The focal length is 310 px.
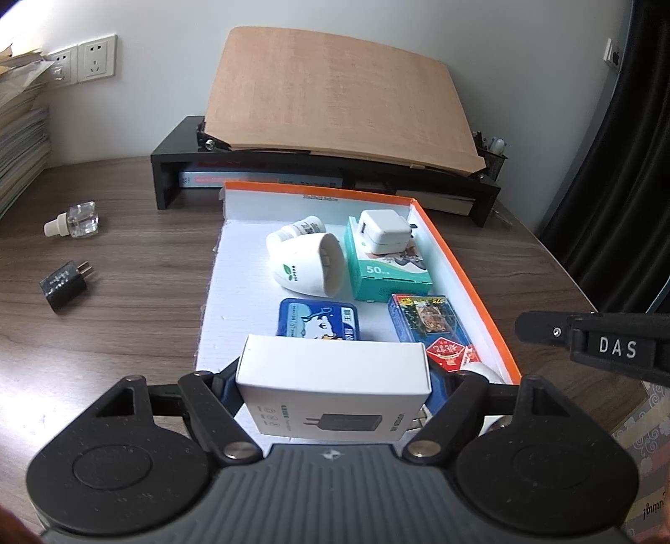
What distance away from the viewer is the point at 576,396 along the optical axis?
0.239m

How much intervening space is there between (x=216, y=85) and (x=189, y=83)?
0.472ft

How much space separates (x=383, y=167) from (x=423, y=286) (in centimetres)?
17.2

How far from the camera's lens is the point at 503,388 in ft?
0.291

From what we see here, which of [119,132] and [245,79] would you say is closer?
[245,79]

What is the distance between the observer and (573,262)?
65.4 centimetres

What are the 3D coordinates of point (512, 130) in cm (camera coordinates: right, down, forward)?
(40.7, -35.4, 56.3)

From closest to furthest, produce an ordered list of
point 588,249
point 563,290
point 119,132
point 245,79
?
point 245,79, point 563,290, point 119,132, point 588,249

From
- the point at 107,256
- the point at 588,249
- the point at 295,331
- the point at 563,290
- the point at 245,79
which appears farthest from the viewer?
the point at 588,249

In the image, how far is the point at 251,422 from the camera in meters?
0.181

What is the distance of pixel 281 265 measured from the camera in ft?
0.834

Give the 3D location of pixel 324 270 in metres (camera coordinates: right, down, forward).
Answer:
(-0.007, -0.012, 0.242)

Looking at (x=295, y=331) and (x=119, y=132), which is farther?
(x=119, y=132)

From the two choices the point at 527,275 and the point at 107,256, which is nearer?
the point at 107,256

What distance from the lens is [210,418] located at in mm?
71

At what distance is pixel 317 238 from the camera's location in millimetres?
237

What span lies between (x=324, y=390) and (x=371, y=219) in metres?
0.205

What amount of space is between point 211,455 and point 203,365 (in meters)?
0.164

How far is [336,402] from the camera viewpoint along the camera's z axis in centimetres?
10.9

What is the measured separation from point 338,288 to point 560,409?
208 millimetres

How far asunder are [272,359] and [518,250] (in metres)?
0.460

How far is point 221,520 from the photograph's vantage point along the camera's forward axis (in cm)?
3.9

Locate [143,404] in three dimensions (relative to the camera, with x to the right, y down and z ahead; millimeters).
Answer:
(-54, 33, 72)
